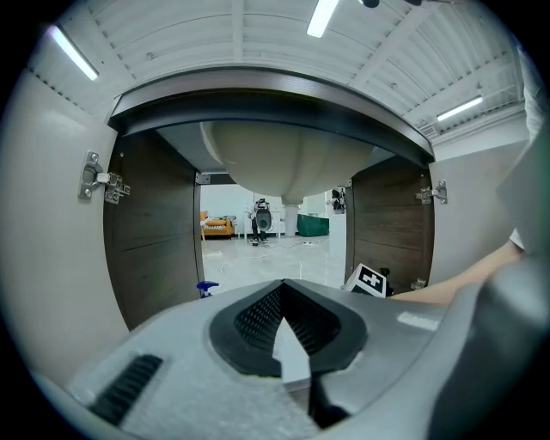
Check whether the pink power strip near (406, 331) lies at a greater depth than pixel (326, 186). This image doesn't seem to have a pink power strip in it.
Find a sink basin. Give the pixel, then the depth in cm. (284, 162), 27 cm
